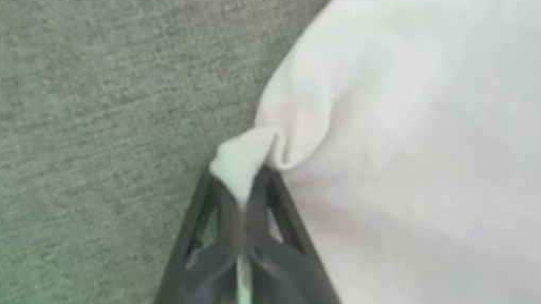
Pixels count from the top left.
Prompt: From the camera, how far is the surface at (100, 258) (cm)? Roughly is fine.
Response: 10 centimetres.

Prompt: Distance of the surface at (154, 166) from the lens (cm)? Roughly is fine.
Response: 10 centimetres.

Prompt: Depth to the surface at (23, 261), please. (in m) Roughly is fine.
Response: 0.10 metres.

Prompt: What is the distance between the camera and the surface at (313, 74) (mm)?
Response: 101 millimetres.

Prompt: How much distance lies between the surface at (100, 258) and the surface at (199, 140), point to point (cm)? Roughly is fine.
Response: 3 centimetres.

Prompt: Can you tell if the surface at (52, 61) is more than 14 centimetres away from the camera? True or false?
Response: False.

